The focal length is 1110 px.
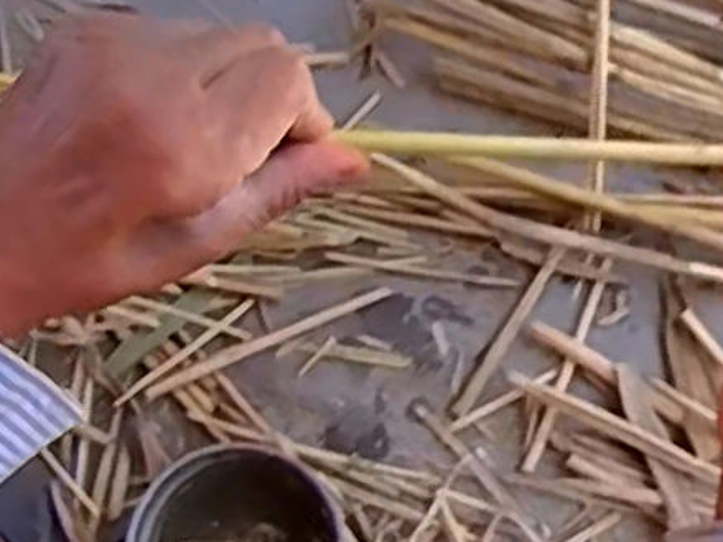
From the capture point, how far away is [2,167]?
0.335 metres

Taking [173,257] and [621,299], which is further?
[621,299]

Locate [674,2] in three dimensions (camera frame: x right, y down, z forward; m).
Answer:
(0.249, -0.213, 0.913)

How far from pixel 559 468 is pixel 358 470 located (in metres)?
0.159

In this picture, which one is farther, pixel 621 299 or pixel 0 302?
pixel 621 299

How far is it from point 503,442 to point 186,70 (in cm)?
63.2

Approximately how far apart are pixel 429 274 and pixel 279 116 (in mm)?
634

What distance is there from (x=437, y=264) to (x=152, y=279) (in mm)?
622

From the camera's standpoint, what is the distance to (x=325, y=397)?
0.917 m

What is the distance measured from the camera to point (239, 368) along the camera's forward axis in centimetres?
92.4

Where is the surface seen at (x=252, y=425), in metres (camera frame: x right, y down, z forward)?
(-0.089, 0.127, 0.908)

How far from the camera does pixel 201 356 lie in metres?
0.918

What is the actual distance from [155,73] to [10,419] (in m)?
0.140

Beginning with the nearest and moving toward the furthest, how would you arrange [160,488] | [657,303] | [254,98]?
1. [254,98]
2. [160,488]
3. [657,303]

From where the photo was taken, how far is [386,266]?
3.128 feet

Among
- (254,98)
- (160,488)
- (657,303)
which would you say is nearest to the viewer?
(254,98)

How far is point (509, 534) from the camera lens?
2.862ft

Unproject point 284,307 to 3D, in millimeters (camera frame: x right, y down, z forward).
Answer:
(-65, 30, 932)

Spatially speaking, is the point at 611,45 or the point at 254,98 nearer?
the point at 254,98

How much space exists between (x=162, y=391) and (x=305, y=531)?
0.548 feet

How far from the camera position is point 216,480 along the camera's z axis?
0.904 metres

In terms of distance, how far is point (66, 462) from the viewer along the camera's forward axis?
2.940ft

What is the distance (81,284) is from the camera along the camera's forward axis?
1.102 ft
